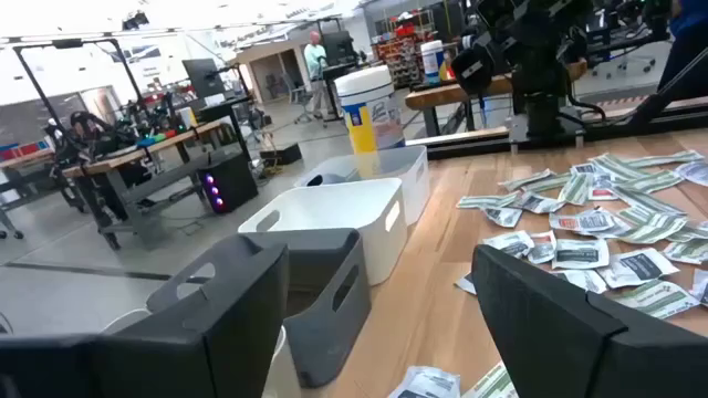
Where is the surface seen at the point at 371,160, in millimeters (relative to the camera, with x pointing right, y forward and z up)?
(27, 649, 75)

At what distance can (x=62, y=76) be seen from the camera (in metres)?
3.48

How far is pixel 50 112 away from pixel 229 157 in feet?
5.10

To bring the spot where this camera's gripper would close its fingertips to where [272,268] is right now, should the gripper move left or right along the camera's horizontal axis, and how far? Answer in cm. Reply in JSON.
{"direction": "left", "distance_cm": 3.0}

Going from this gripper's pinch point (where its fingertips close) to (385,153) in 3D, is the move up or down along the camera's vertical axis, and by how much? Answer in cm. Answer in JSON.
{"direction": "up", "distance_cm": 10.5}

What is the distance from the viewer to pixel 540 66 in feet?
1.99

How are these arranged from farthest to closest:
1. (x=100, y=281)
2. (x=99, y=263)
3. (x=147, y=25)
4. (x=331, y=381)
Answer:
(x=147, y=25), (x=99, y=263), (x=100, y=281), (x=331, y=381)

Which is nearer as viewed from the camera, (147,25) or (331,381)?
(331,381)

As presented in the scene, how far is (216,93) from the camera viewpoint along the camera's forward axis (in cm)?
353.7

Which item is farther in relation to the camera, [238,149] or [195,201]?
[195,201]

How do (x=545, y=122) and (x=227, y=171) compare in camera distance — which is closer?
(x=545, y=122)

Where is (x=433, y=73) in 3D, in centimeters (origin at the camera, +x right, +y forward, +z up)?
(41.5, 192.2, 69.3)

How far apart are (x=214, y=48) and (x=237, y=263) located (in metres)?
5.68

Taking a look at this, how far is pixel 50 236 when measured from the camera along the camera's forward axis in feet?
14.36

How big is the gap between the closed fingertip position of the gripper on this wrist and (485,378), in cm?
21.6

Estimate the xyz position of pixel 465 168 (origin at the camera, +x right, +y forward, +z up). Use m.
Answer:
(0.209, 0.686, 0.064)

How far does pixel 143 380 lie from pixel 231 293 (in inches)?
1.22

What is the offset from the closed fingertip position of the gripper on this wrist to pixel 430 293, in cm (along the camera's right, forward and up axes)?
(6.9, 26.9, -7.8)

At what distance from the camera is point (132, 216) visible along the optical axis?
119.31 inches

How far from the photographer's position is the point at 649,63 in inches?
148.25

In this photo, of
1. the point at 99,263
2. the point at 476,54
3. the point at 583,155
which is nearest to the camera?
the point at 476,54

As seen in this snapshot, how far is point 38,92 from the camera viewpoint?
3.11 metres

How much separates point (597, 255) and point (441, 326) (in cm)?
17.6

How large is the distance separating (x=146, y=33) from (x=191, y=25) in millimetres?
608

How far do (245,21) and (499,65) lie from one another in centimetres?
572.8

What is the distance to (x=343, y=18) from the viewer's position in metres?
5.26

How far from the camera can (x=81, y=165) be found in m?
3.02
